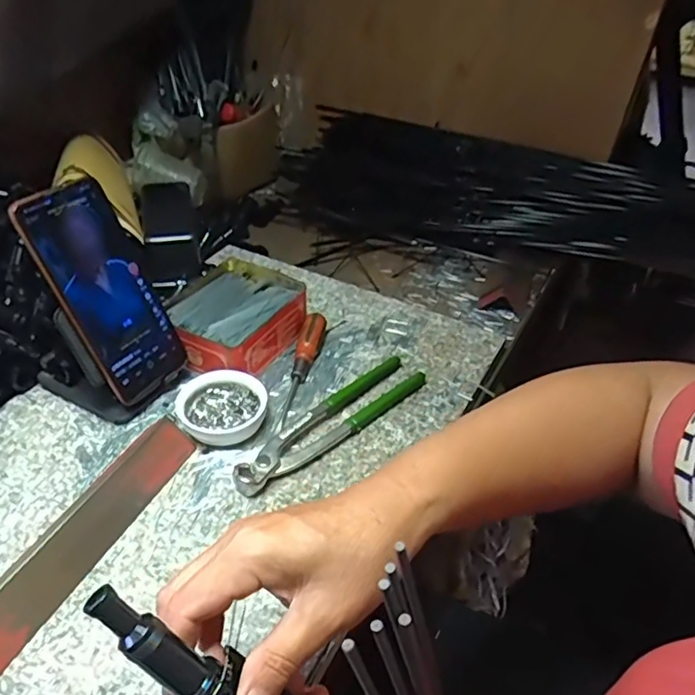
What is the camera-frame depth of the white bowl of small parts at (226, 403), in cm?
48.4
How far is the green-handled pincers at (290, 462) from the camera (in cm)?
48.2
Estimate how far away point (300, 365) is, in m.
0.509
